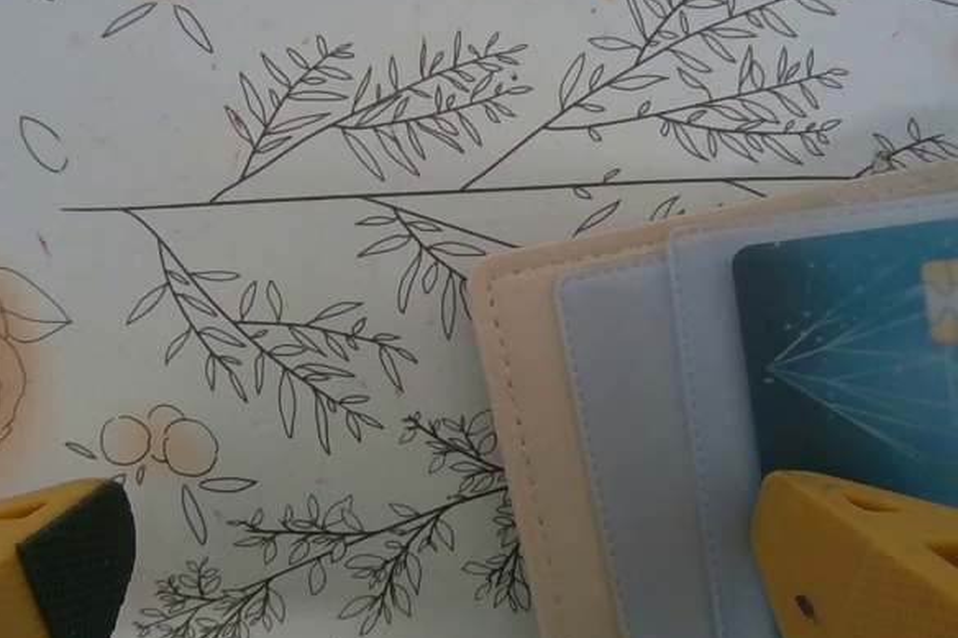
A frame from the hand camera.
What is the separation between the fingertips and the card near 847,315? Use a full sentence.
From the end effector fingertips to the card near 847,315 it is 7 cm.
